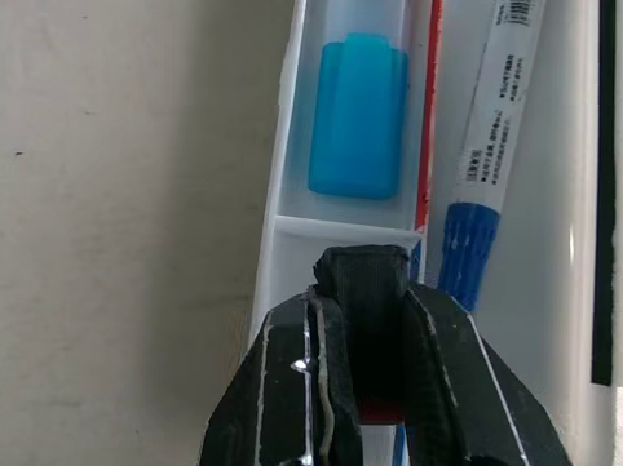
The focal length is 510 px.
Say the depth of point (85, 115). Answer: 14.1 cm
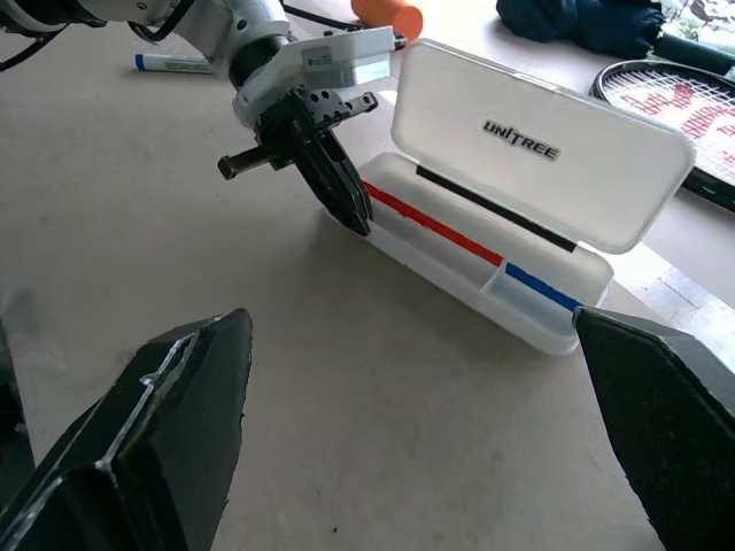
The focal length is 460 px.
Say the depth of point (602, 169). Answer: 25.4 cm
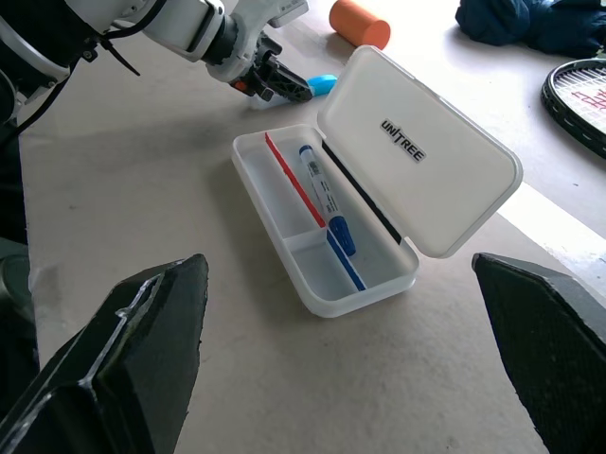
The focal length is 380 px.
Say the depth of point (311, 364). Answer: 22.5 cm
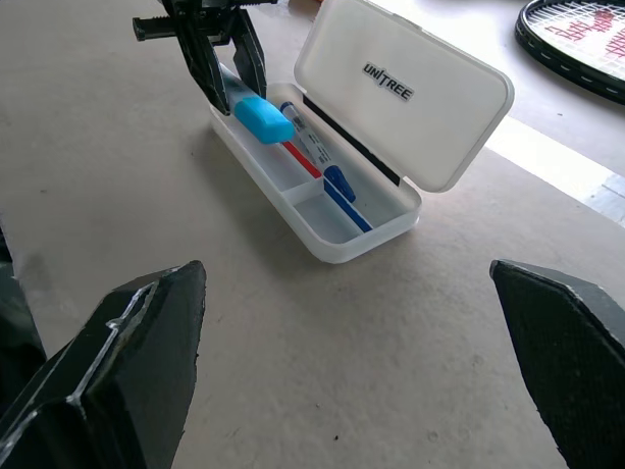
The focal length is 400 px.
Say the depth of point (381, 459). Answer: 18.6 cm
